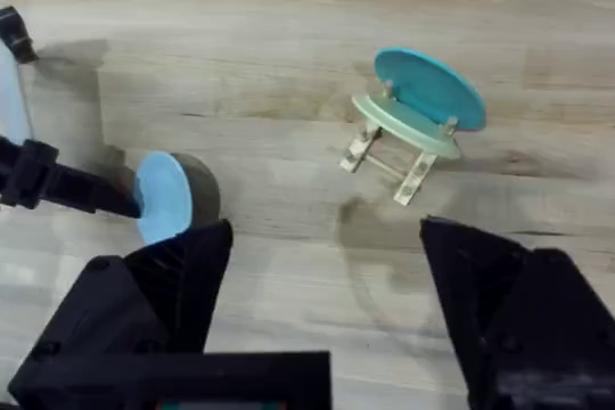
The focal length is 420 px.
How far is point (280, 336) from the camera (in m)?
0.474
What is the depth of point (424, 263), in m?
0.449
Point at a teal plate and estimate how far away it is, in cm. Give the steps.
Pixel: (431, 89)
Endpoints: (376, 57), (485, 118)
Size in pixels = sqrt((485 - 376)**2 + (118 - 57)**2) = 125 px
True size ~ 11.1 cm
Depth = focal length * true size / size in pixels = 420 * 11.1 / 125 = 37.3 cm
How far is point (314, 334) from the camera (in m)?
0.468
